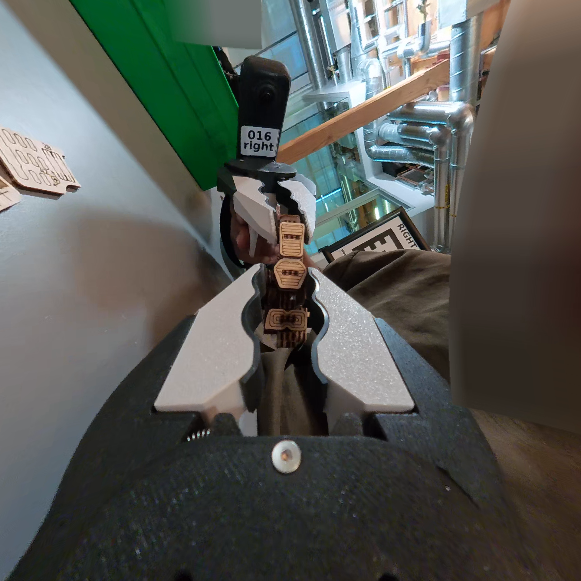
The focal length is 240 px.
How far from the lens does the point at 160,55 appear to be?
0.854 ft

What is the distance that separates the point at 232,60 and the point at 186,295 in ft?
21.689

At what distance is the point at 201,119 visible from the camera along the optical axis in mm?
307

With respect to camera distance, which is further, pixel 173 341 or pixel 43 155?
pixel 43 155

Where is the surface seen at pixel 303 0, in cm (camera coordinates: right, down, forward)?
(24.4, -525.3, 441.5)

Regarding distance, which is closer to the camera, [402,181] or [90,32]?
[90,32]

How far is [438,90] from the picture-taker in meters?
2.704

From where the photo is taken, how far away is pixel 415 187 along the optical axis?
3511 mm

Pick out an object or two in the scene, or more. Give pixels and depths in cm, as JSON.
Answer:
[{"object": "light wooden plate", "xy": [292, 240], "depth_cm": 14.4}, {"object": "small wooden model assembly", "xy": [286, 317], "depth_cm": 13.8}]

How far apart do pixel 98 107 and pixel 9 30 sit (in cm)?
5.5

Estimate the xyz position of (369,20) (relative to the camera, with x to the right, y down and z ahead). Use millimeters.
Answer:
(1111, -3773, 3410)

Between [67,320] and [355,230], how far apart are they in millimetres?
5235

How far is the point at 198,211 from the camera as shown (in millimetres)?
313

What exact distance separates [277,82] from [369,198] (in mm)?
4195

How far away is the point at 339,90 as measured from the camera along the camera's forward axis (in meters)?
3.885

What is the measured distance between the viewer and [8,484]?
0.212ft

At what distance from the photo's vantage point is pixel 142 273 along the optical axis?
0.154 meters

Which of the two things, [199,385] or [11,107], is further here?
[11,107]
